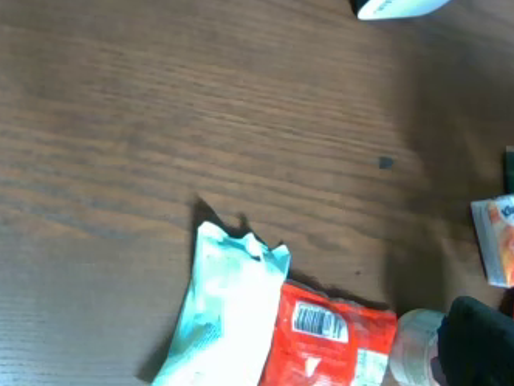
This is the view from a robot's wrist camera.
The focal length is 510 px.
The remaining forward travel before the fingers are even with the red snack bag @ 333,337 is 195 mm.
Aiming the tool tip at the red snack bag @ 333,337 without moving forward requires 99 mm right and 212 mm down.
